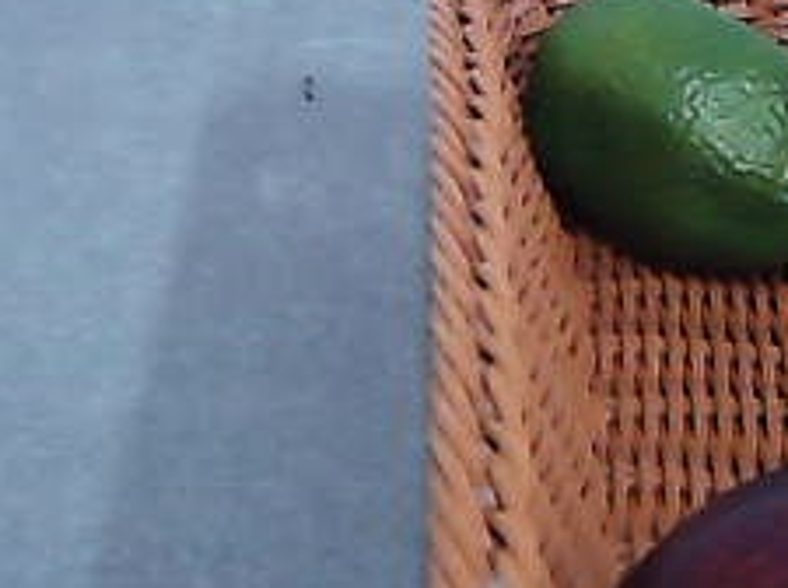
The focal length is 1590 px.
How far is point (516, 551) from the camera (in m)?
0.211
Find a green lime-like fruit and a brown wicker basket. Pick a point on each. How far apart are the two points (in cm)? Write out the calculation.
Green lime-like fruit: at (684, 131), depth ~ 34.6 cm
Brown wicker basket: at (607, 386), depth ~ 33.6 cm
Gap in the image plane ~ 5.8 cm
Depth gap = 34.6 - 33.6 = 1.0 cm
Total distance = sqrt(gap in the image plane**2 + depth gap**2) = sqrt(5.8**2 + 1.0**2) = 5.9 cm
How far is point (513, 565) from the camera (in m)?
0.209
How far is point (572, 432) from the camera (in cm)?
28.9
